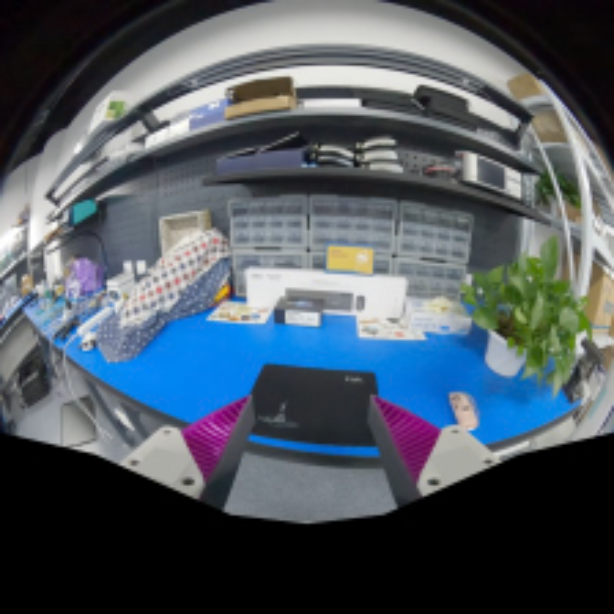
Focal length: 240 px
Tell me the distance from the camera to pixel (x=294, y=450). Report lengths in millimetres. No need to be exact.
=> Approx. 346 millimeters.
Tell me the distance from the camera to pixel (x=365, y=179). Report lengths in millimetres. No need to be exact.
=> Approx. 650 millimeters.
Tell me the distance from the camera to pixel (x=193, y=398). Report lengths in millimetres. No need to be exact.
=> Approx. 439 millimeters.
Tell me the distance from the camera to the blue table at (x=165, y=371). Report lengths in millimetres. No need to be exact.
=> Approx. 510 millimeters.
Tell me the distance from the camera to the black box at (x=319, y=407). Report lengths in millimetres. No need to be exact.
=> Approx. 432 millimeters.
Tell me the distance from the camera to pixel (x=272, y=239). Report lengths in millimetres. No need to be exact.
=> Approx. 810 millimeters.
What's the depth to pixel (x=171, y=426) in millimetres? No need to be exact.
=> Approx. 394 millimeters.
